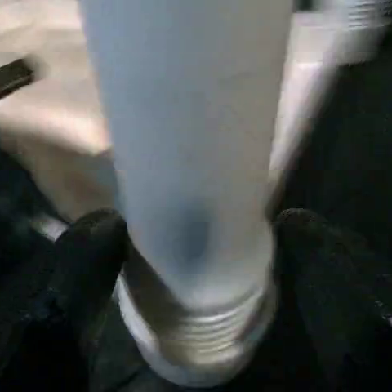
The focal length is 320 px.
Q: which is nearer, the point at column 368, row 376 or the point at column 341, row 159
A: It's the point at column 368, row 376.
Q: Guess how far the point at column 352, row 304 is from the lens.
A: 0.066 meters, roughly.
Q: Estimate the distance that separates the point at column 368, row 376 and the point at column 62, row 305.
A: Straight line: 0.060 meters.
